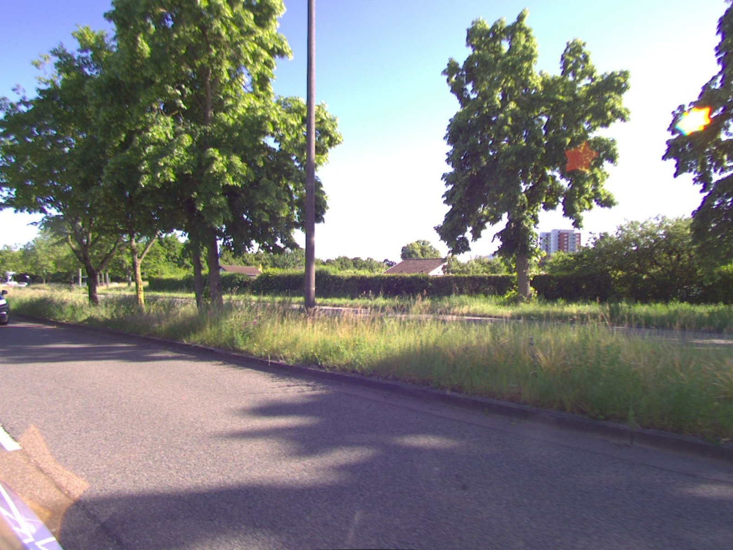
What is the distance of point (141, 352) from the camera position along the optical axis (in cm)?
1040

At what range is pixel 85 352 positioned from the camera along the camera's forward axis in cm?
1032

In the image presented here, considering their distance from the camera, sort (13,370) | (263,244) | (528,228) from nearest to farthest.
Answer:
(13,370) → (263,244) → (528,228)

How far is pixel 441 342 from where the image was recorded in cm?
715

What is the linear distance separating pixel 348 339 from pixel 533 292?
18262 mm

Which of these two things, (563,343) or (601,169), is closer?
(563,343)

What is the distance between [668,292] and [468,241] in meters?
10.9

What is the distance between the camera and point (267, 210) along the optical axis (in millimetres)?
11823

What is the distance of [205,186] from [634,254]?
883 inches

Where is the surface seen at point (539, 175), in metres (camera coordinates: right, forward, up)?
(8.87, 23.35, 4.94)

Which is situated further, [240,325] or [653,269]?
[653,269]

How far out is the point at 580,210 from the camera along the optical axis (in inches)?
785

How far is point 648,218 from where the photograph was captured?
1043 inches

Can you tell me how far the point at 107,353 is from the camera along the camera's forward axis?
10.2m

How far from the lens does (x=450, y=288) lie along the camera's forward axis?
3225 cm

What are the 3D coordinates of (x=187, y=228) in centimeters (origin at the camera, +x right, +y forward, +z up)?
(-487, 1251, 122)

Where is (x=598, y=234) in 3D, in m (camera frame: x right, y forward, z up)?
(15.00, 29.34, 2.54)

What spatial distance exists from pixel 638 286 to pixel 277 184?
68.9 feet

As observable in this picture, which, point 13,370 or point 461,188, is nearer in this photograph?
point 13,370

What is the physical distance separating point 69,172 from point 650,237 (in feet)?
91.2

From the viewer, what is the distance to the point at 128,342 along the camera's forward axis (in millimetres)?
11676

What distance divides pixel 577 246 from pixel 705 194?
1018 centimetres

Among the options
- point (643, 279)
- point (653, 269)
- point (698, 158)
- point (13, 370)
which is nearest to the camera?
point (13, 370)
